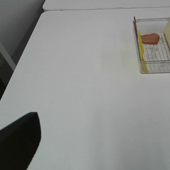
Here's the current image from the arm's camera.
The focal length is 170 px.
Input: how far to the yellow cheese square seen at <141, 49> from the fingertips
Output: 37.7 cm
